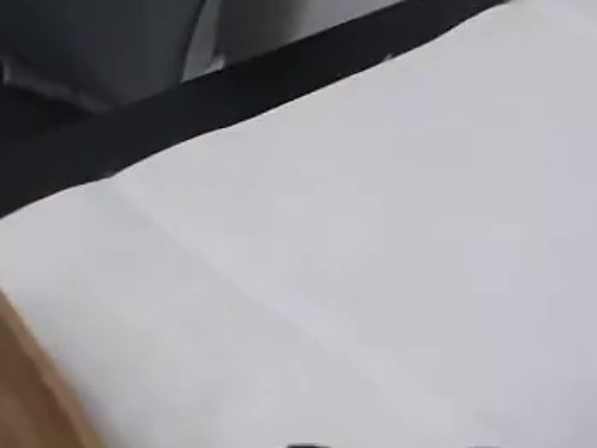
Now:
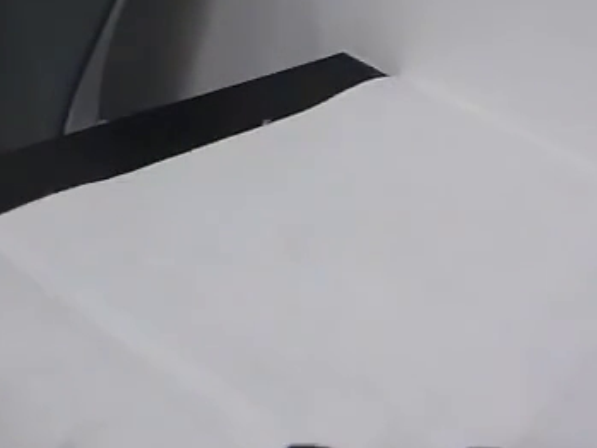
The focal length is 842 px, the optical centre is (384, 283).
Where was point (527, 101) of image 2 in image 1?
out of view
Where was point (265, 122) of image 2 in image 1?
[387, 58]
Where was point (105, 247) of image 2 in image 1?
[231, 196]
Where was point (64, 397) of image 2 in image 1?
[198, 350]
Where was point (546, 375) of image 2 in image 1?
out of view
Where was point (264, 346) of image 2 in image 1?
[390, 297]
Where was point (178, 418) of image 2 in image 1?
[308, 371]
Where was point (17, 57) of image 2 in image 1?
out of view
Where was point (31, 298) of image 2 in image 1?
[164, 249]
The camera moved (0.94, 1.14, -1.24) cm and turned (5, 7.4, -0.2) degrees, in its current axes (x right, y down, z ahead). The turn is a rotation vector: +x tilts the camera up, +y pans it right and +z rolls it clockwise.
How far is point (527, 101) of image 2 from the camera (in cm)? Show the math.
Same point in image 1: out of view, so can't triangulate
Estimated depth ~ 65.9 cm
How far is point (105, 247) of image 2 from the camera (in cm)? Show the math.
Same point in image 1: (231, 196)
Lens distortion: small
With the camera's turn undone = (231, 196) rotated by (-5, -7.4, 0.2) degrees = (117, 268)
Shift in y = 268 - 247 = 21 px
Pixels from centre = 268 - 283 = -15 px
Depth = (focal length * move down - pixels from centre * move ahead) / shift = (842 * 1.14 - (-15) * (-1.24)) / 21 = (959.88 - 18.6) / 21 = 941.28 / 21 = 44.8 cm
